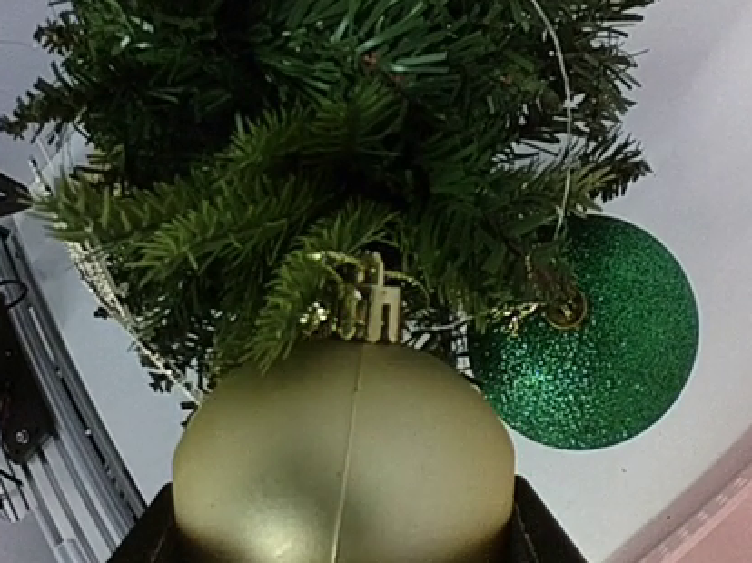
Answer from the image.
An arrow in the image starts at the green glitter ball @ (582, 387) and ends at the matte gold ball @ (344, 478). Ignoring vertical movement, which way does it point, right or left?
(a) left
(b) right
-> a
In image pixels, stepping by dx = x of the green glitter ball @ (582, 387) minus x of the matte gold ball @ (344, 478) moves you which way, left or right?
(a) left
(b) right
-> b
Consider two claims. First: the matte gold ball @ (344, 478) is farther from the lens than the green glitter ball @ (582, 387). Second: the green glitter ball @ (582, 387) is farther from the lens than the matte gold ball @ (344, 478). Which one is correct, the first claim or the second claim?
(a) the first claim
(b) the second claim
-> b
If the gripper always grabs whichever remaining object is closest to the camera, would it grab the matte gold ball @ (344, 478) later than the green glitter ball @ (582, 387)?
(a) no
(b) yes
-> a
